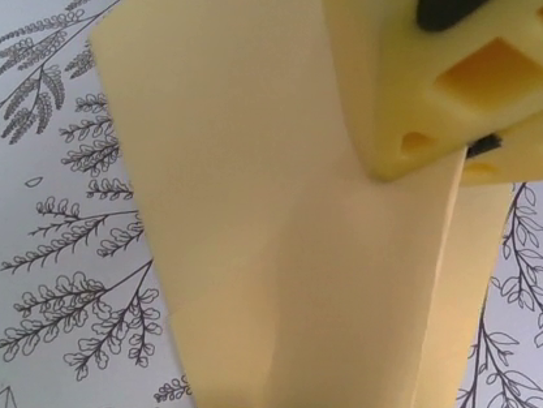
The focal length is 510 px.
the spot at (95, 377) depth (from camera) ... 0.111 m
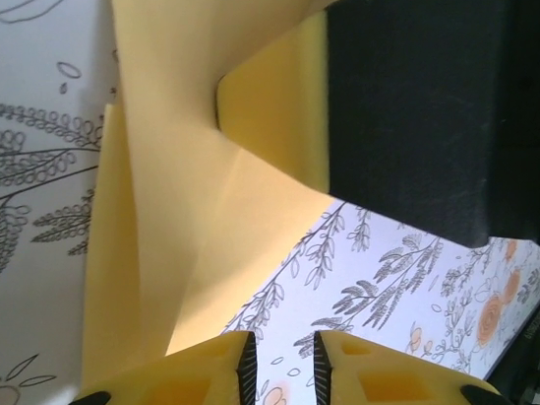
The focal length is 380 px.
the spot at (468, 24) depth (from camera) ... 0.061 m
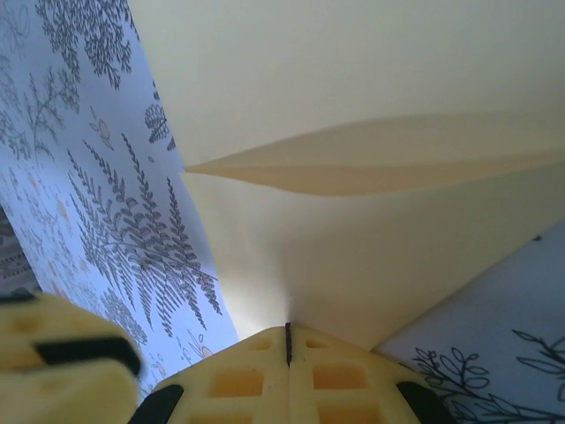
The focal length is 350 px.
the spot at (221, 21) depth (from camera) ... 0.070 m
